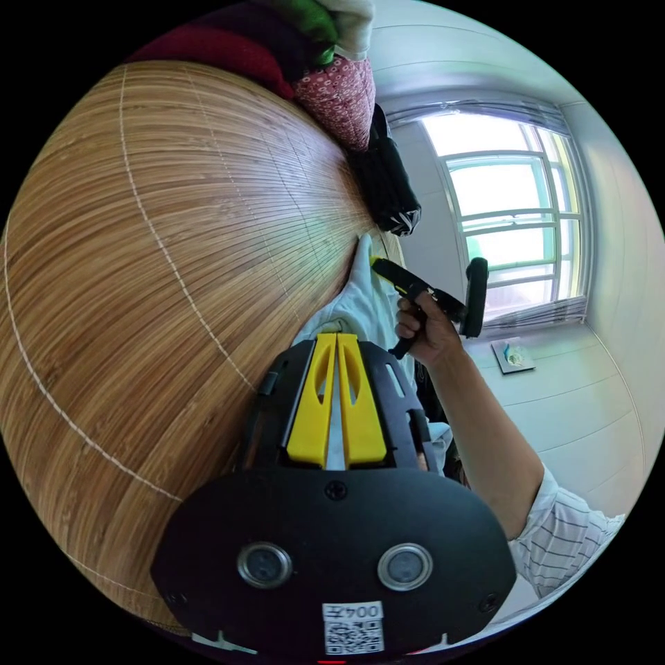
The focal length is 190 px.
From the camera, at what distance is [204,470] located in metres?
0.067

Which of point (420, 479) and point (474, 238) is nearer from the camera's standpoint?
point (420, 479)

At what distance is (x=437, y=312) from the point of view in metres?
0.246

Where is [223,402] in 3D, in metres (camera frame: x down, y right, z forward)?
(0.032, -0.058, 0.086)

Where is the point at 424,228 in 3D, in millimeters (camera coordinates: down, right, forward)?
(-1144, 909, 1695)

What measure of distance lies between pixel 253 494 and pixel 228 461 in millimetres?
54

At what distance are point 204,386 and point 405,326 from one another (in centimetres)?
25.9

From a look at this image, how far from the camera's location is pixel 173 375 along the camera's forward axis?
6.4 centimetres

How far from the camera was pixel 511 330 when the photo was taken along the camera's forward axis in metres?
1.847

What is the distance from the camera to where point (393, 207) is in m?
0.429

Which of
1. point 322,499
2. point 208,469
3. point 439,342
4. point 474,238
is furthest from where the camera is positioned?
point 474,238

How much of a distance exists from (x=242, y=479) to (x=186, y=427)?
4.3cm

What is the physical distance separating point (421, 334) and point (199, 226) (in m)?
0.287

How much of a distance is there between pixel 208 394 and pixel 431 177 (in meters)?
2.290

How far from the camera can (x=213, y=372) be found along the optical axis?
8.4 cm

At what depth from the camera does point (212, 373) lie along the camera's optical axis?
0.272ft

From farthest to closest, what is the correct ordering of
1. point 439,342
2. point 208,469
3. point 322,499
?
point 439,342
point 208,469
point 322,499

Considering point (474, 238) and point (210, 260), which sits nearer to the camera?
point (210, 260)

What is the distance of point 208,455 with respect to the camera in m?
0.072

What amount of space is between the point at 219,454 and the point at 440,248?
2.288 meters

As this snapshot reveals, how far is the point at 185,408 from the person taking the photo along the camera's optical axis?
6.7 centimetres

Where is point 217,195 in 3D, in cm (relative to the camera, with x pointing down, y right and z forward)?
(-8.7, -7.3, 8.5)
